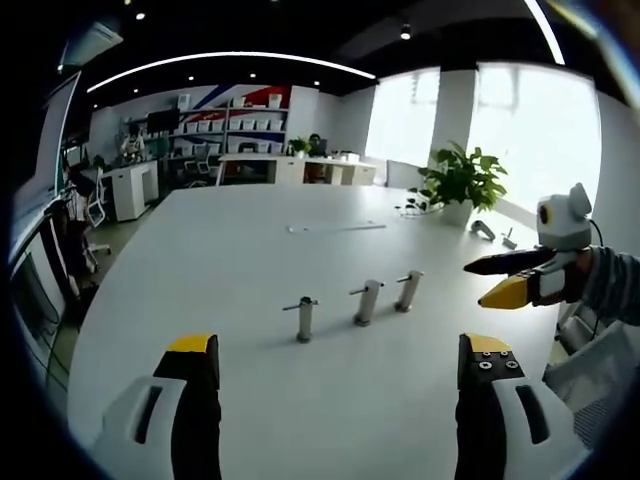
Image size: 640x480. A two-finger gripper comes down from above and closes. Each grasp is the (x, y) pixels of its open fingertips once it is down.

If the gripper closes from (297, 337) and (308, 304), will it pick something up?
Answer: Yes

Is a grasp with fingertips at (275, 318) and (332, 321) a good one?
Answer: Yes

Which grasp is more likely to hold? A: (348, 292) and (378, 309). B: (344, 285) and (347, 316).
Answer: A

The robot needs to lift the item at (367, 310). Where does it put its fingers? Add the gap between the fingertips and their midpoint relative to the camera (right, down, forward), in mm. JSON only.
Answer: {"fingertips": [[332, 301], [394, 300]], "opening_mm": 85, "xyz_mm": [40, 73, 264]}

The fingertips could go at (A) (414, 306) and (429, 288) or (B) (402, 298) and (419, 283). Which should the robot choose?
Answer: B

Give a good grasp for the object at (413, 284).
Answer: [[398, 286], [420, 289]]

